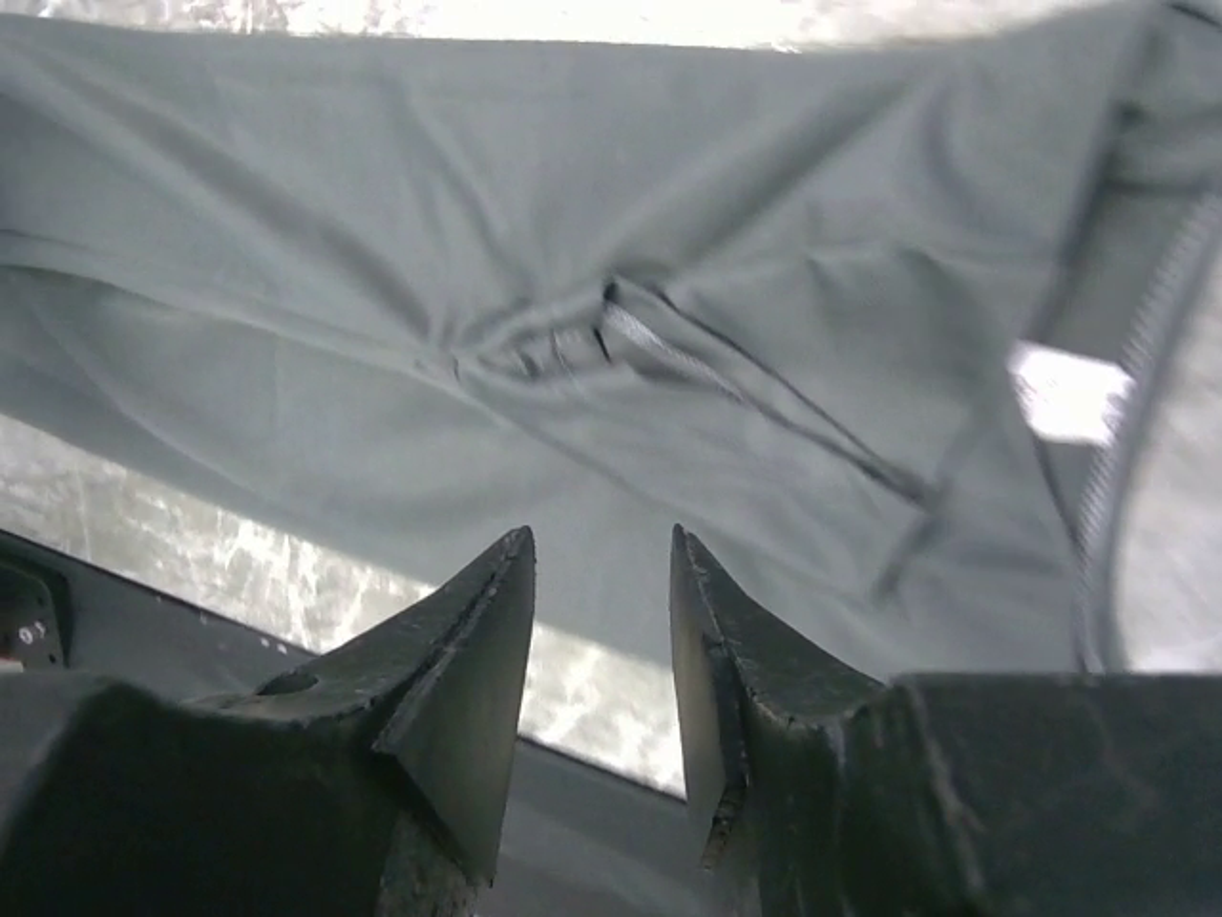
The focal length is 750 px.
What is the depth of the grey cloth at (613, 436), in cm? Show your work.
Real size ≈ 20.8 cm
Endpoints: (609, 49), (616, 647)
Size in pixels = √((616 − 609)² + (647 − 49)²) = 598 px
Depth = focal length × real size ÷ size in pixels = 750 × 20.8 ÷ 598 = 26.1 cm
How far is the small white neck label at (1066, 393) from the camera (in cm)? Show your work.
Real size ≈ 2.5 cm
Endpoints: (1054, 442), (1076, 355)
Size in pixels = √((1076 − 1054)² + (442 − 355)²) = 90 px
Depth = focal length × real size ÷ size in pixels = 750 × 2.5 ÷ 90 = 20.8 cm
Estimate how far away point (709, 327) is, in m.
0.240
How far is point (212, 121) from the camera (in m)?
0.287
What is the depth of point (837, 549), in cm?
24.6
